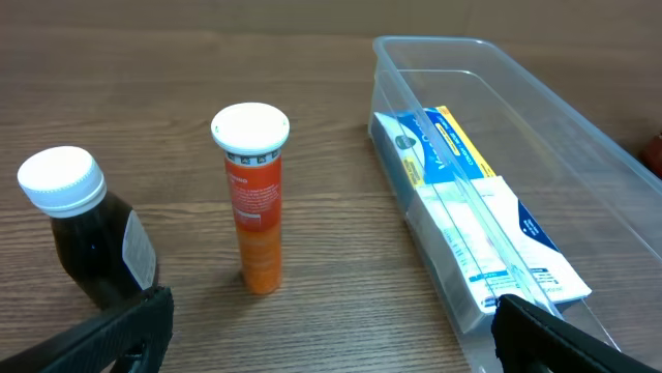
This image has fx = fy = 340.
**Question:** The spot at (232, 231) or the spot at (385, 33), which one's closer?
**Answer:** the spot at (232, 231)

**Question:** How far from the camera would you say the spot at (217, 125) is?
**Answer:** 0.147 m

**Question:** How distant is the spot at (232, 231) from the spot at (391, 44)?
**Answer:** 0.229 m

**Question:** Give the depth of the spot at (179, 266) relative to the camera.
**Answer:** 0.246 m

